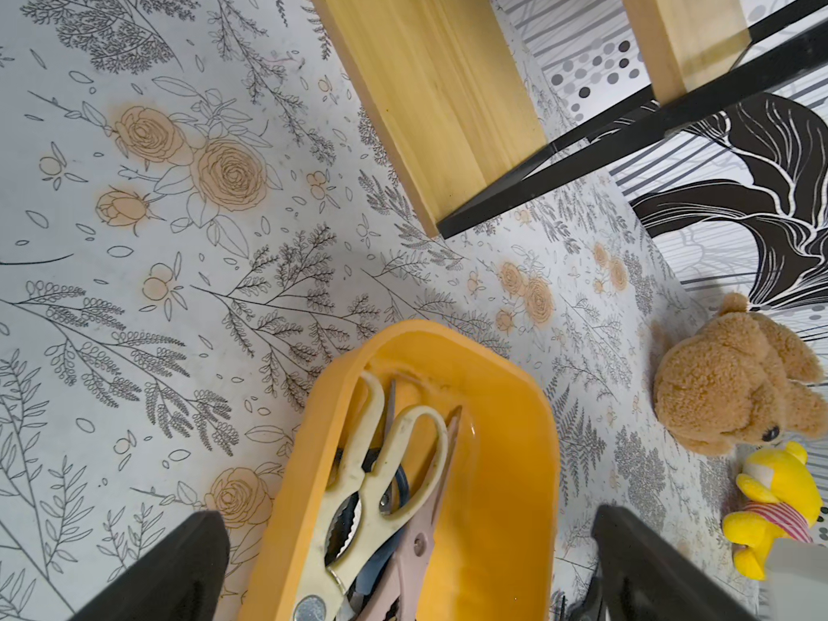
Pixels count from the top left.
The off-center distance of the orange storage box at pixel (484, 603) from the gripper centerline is 5.1 cm to the right.
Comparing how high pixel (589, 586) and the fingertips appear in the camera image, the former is lower.
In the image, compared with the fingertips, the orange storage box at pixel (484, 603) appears lower.
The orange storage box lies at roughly 25.0 cm from the camera.
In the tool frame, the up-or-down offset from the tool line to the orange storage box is 18.3 cm down.
